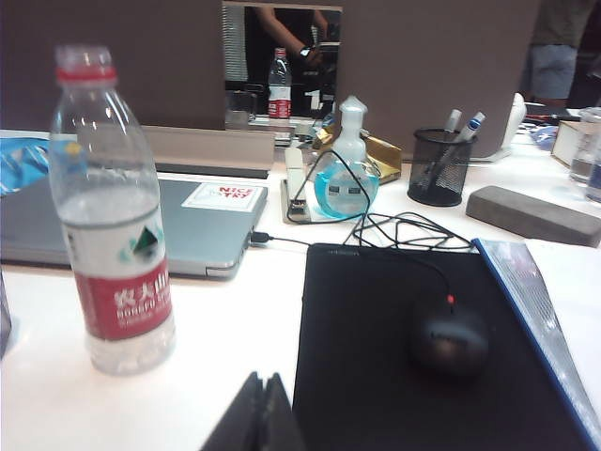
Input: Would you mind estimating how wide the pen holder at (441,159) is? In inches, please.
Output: I'd say 3.1 in.
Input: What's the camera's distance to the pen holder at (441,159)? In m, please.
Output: Approximately 0.625 m.
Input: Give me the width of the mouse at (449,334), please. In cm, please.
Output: About 5.9 cm, judging by the image.
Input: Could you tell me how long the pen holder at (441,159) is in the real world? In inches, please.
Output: Roughly 4.7 in at its longest.
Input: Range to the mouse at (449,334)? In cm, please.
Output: It's about 33.0 cm away.
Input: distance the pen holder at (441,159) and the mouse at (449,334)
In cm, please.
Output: It comes to 35.6 cm.
